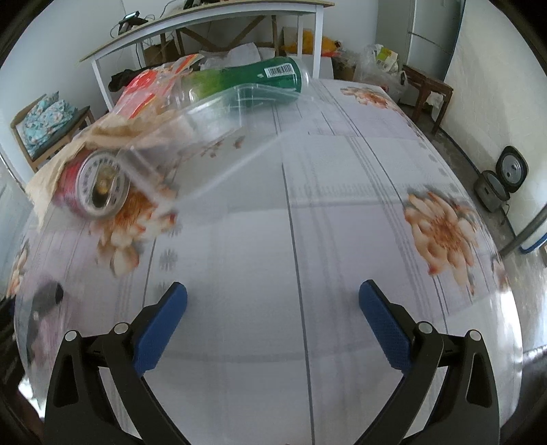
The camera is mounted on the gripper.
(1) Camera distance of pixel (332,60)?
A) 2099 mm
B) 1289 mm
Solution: B)
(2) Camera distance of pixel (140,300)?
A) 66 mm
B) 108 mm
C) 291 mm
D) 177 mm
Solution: B)
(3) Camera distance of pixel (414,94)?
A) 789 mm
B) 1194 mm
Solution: B)
